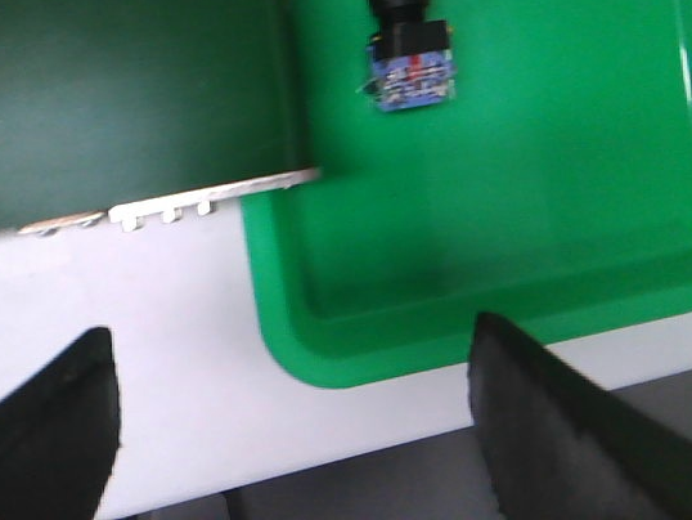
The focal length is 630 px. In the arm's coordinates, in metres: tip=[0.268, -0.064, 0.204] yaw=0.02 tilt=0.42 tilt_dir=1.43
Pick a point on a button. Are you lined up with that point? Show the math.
Button: at (403, 25)
Going straight down, the gripper lands at: (276, 288)
Offset right in the picture ≈ 0.059 m
Offset up in the picture ≈ 0.118 m
Picture right, in the arm's axes = (cos(yaw), sin(yaw)) = (cos(0.02), sin(0.02)) = (1.000, 0.020)
Picture up, in the arm's axes = (-sin(yaw), cos(yaw)) = (-0.020, 1.000)
Move = offset right × picture right + offset up × picture up = 0.059 × (1.000, 0.020) + 0.118 × (-0.020, 1.000) = (0.057, 0.119) m
Target = tip + move = (0.268, -0.064) + (0.057, 0.119) = (0.325, 0.055) m
Distance to move = √(0.057² + 0.119²) = 0.132 m
Lined up (within 0.02 m)? 0.132 ≥ 0.02, so no
